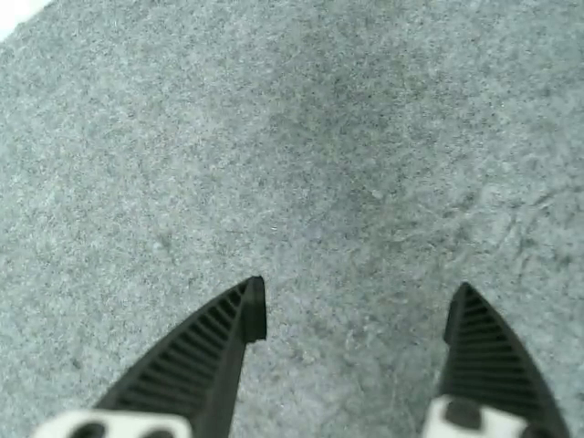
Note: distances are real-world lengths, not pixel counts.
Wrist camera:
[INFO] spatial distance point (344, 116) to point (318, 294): 114 mm
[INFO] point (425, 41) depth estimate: 258 mm
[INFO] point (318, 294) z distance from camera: 259 mm
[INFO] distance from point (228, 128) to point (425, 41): 136 mm
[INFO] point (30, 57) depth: 295 mm
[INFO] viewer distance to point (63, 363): 279 mm
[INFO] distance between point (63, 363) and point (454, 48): 327 mm
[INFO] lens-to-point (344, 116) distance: 263 mm
